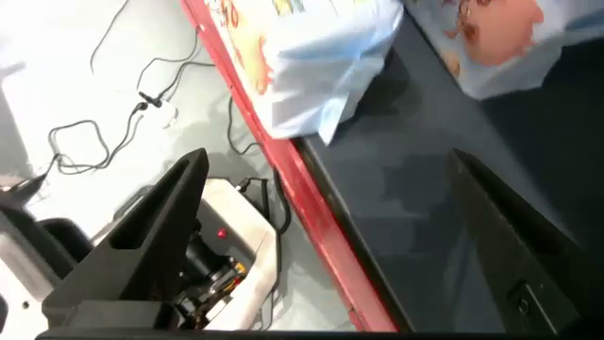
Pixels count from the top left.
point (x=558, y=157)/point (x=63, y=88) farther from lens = point (x=63, y=88)
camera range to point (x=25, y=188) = 128.8 cm
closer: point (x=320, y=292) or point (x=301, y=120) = point (x=301, y=120)
